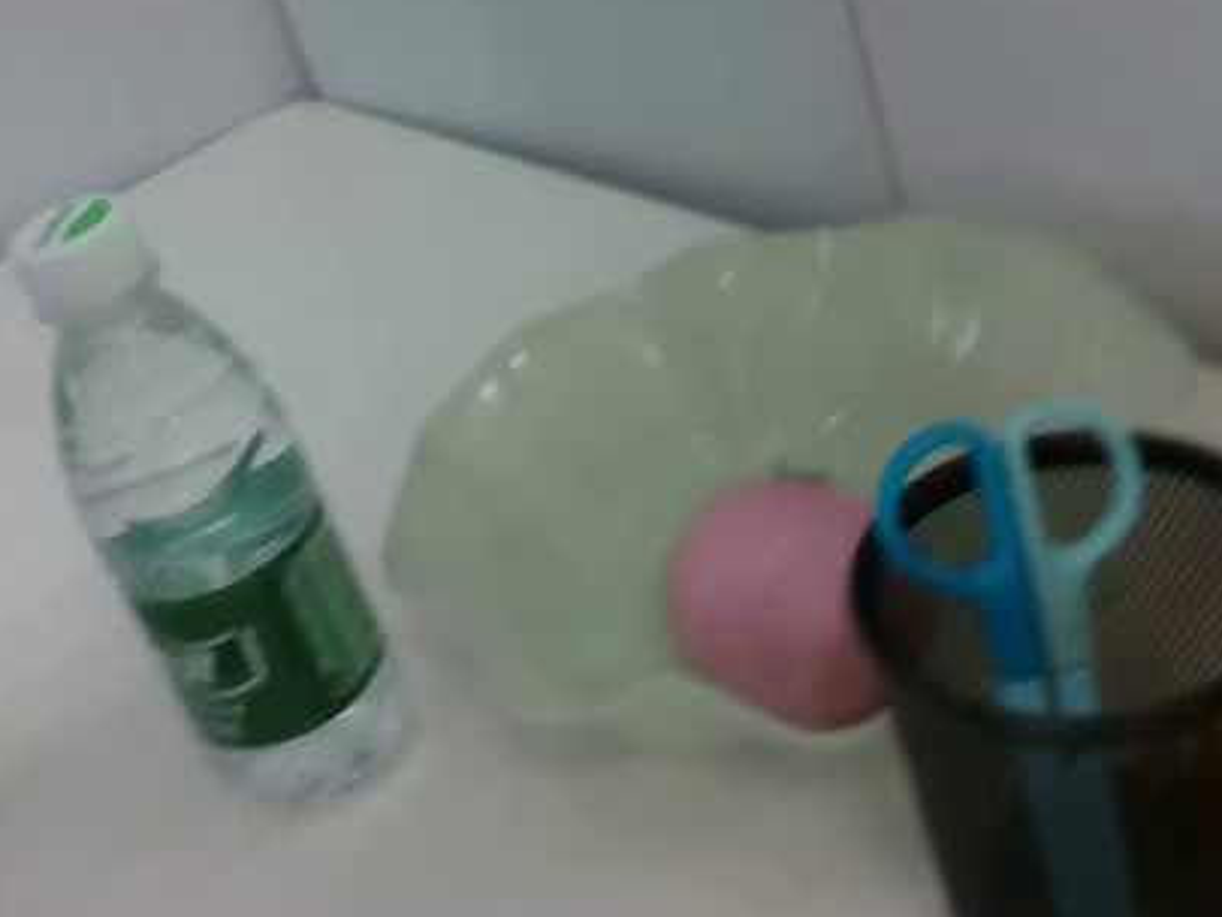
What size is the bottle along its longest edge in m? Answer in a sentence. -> The estimate for the length of the bottle is 0.178 m.
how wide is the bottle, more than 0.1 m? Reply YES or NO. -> NO
